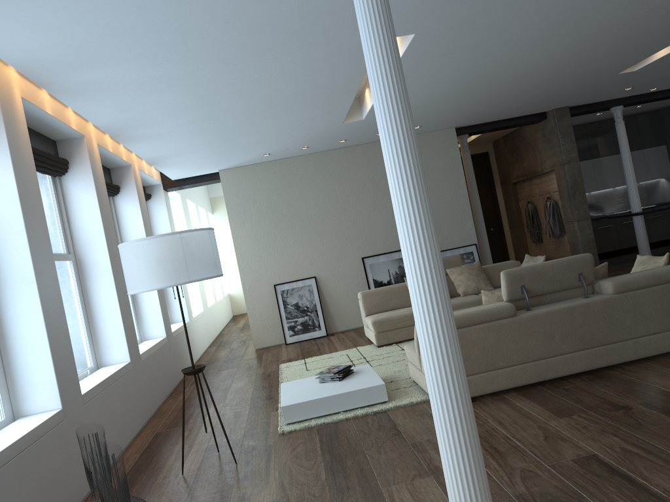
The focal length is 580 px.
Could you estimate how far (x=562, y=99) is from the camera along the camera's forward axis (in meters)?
9.26

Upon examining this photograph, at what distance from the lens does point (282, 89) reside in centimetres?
559

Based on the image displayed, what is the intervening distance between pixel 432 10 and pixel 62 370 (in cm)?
378

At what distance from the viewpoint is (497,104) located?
28.1ft

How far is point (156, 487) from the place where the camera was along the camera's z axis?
406cm

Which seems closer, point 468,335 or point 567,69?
point 468,335

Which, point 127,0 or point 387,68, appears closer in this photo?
point 387,68

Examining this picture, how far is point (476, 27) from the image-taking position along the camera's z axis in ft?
16.1

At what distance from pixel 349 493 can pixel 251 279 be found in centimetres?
638

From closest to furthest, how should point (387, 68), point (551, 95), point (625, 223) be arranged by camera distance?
point (387, 68) < point (551, 95) < point (625, 223)

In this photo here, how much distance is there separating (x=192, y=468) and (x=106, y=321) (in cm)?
219

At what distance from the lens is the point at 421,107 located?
772 centimetres

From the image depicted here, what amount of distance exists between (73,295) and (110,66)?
2.43 meters

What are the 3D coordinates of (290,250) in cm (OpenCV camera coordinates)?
(-73, -1, 955)

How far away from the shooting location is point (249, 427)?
201 inches

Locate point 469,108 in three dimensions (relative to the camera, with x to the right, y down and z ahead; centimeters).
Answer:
(196, -208, 848)

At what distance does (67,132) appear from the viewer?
5599mm

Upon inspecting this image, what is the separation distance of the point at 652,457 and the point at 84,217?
17.2 ft

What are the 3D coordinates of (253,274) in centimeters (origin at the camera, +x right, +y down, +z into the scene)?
(-133, 39, 949)

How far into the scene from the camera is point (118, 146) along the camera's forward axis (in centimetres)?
717

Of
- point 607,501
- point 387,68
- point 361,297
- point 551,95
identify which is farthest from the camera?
point 551,95

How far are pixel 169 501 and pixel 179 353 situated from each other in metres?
4.70

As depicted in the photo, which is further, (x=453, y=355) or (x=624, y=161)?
(x=624, y=161)
